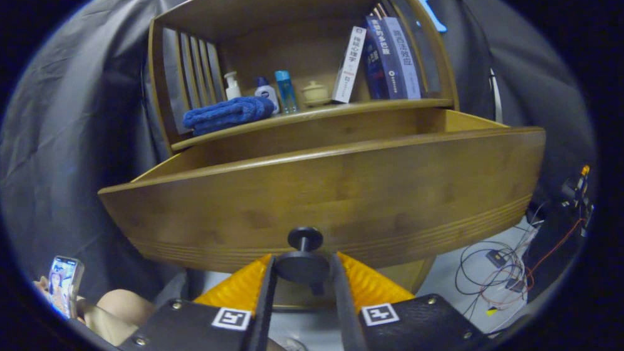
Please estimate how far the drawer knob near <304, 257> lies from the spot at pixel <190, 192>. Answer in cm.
11.3 centimeters

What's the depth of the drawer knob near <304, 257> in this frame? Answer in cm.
12.3 centimeters

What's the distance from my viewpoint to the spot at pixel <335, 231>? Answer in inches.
6.3 inches

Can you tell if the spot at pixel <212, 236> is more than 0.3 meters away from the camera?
Nope

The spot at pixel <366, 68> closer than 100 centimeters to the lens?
Yep

